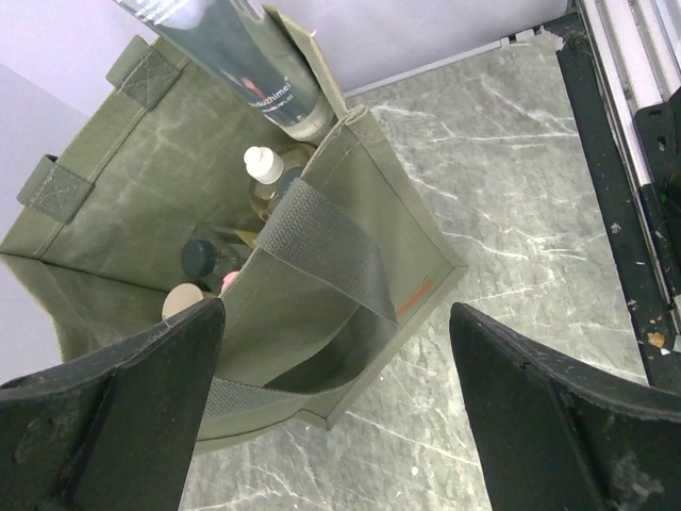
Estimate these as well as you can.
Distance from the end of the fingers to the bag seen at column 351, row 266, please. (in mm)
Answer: 88 millimetres
